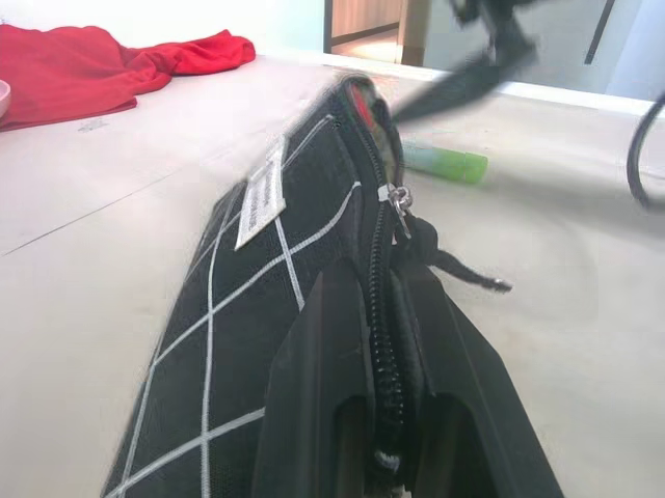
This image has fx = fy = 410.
Of point (31, 419) and point (165, 109), is the latter farther from the camera?
Yes.
Of point (63, 36) and point (355, 347), is the latter farther from the camera?
No.
Of point (613, 103) and point (586, 375), is the latter farther from the camera?
No.
What's the camera's distance to point (476, 242)? Round it. Write numbers in words.
Twenty-five centimetres.
